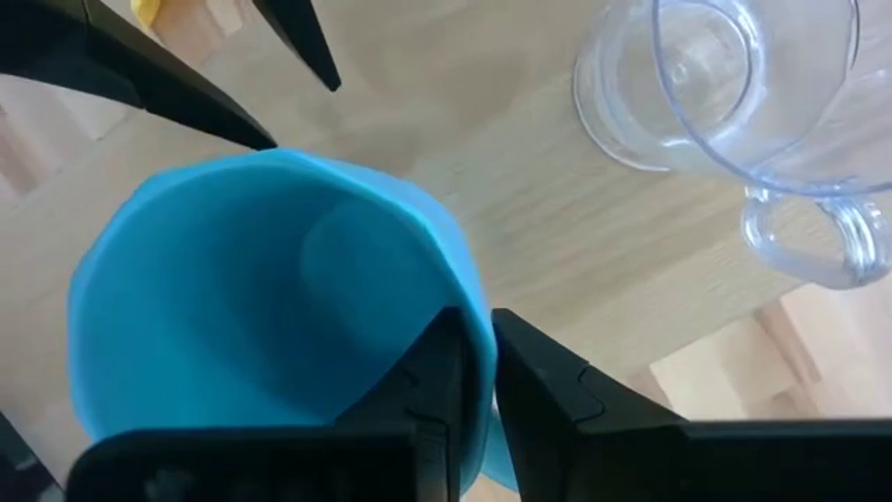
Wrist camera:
Between the light-blue mug located at (276, 264) and the image centre, which has the larger pixel x-coordinate, the object or the centre?
[A] the object
[B] the centre
[B] the centre
Camera's-eye view: which sideways move, right or left, would carry the gripper clear of the light-blue mug located at (276, 264)?
[A] right
[B] left
[A] right
Swiping the handle located at (856, 216) toward the gripper: right or left, from the camera's view?
[A] left
[B] right
[A] left
